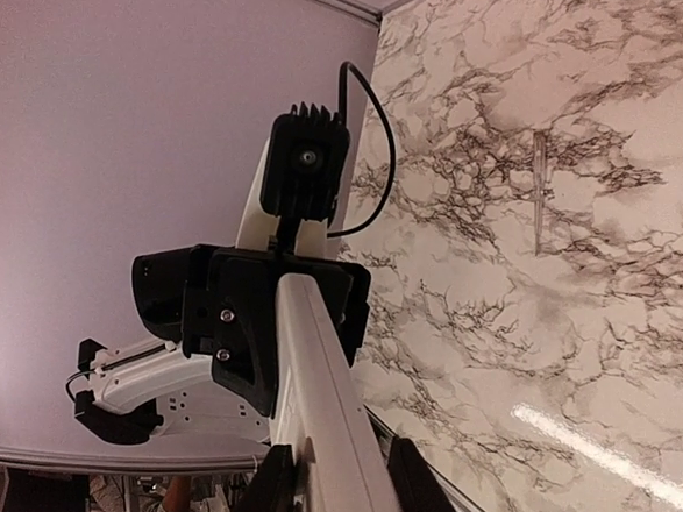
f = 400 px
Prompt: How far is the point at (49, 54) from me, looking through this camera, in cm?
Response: Looking through the camera, the point at (49, 54) is about 51.7 centimetres away.

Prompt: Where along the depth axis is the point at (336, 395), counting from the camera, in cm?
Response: The distance between the lens and the point at (336, 395) is 9.4 centimetres.

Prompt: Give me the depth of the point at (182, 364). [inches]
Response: Along the camera's viewing axis, the point at (182, 364) is 13.6 inches out.

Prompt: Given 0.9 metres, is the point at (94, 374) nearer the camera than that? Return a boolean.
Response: True

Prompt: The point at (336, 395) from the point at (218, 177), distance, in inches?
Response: The 3D distance between the point at (336, 395) and the point at (218, 177) comes to 26.5 inches.

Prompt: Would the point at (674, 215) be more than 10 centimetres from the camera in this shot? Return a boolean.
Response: True

